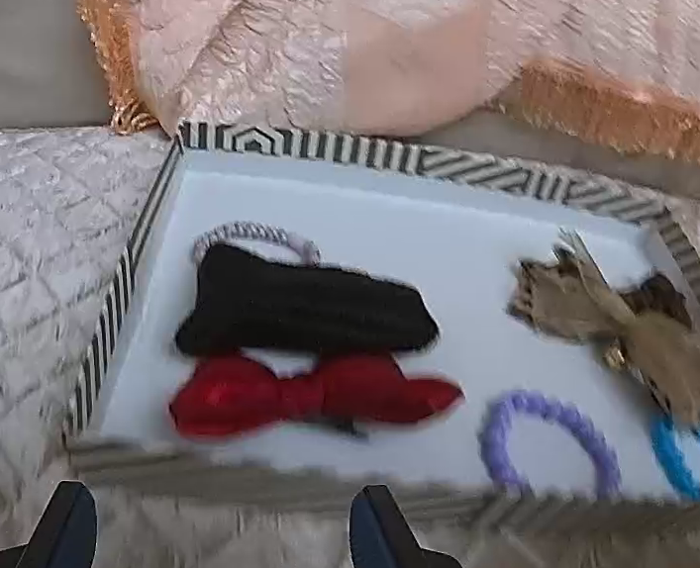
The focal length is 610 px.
the point at (x=182, y=474) z distance from camera ... 19.5 cm
nearest pick (the point at (x=205, y=300), the point at (x=585, y=42)) ... The point at (x=205, y=300)
the point at (x=549, y=215) depth from viewpoint ... 39.7 cm
